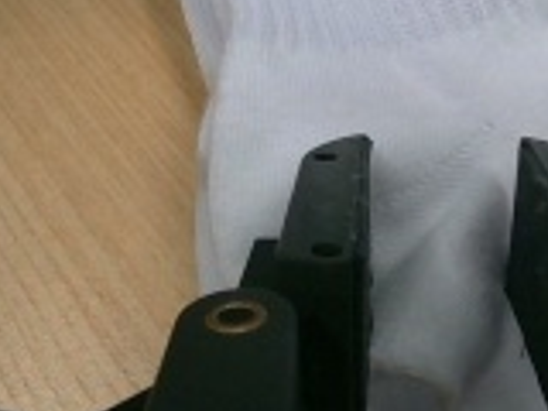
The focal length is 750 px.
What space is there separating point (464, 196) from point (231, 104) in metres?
0.042

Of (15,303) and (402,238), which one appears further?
(15,303)

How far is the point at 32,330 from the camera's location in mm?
120

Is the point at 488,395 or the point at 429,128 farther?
the point at 429,128

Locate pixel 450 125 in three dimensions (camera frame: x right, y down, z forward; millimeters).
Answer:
(28, -13, 113)

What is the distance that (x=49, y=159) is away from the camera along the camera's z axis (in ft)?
0.444

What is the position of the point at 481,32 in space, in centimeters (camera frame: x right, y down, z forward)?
(3.8, -3.1, 13.0)

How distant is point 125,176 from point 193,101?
1.7 centimetres

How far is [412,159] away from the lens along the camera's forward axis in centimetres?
10.9

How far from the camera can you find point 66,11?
0.152 m

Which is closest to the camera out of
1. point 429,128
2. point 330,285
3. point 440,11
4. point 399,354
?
point 330,285

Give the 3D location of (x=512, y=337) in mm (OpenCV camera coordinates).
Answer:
(31, 17, 93)

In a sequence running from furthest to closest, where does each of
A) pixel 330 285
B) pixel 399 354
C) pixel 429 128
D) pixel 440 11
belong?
1. pixel 440 11
2. pixel 429 128
3. pixel 399 354
4. pixel 330 285

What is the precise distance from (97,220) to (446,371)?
0.065m

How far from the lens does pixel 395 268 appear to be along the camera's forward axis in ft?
0.323

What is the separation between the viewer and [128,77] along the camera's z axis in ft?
0.465

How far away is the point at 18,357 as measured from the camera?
11.9 cm

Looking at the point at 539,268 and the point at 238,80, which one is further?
the point at 238,80

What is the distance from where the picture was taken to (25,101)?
14.2 cm

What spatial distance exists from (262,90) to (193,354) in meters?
0.068

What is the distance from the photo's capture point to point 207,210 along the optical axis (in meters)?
0.116

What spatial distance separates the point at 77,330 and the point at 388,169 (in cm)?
5.3

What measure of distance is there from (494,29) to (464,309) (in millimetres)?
61
